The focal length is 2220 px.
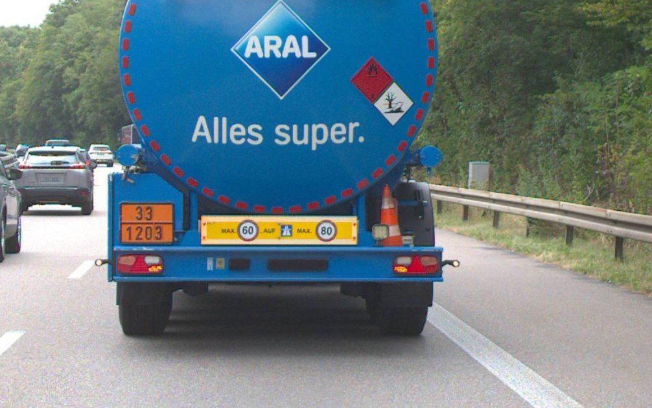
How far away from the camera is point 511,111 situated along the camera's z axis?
57.5 m

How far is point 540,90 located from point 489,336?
1472 inches

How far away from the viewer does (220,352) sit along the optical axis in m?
16.7

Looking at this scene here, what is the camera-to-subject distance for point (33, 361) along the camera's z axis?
15838mm

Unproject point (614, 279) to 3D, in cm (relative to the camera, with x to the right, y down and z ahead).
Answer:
(338, 88, 2619)

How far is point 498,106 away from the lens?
5972 centimetres

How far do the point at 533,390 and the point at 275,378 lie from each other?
5.92ft

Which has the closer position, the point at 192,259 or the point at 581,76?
the point at 192,259

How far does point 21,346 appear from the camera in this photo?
16872mm

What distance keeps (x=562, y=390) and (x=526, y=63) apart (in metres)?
42.3

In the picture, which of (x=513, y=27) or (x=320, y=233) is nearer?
(x=320, y=233)

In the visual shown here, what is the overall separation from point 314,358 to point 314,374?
2.99 ft

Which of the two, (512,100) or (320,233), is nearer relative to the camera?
(320,233)

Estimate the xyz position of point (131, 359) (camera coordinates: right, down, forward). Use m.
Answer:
(-1.40, 1.11, 15.93)

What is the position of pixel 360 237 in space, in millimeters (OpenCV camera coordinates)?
(235, 231, 15483)

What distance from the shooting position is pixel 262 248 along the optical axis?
1556 cm

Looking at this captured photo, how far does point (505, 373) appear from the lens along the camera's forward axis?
15212mm

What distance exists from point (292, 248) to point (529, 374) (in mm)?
1852

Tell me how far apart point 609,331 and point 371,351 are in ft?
9.53

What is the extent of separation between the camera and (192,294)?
17.4m

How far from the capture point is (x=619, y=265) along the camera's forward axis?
27.3m
